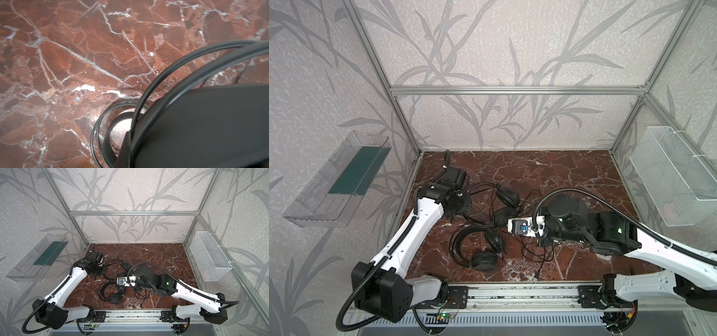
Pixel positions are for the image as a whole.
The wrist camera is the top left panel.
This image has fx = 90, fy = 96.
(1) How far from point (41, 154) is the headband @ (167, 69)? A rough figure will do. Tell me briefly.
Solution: That's roughly 36 centimeters.
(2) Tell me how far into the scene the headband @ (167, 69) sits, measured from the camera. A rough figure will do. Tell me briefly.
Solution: Somewhere near 8 centimeters.
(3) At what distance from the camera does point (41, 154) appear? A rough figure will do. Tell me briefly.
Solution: Roughly 24 centimeters.
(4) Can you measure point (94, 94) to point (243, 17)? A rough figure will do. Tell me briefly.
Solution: Approximately 48 centimeters.
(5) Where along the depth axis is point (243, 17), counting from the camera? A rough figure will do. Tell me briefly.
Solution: Somewhere near 28 centimeters.
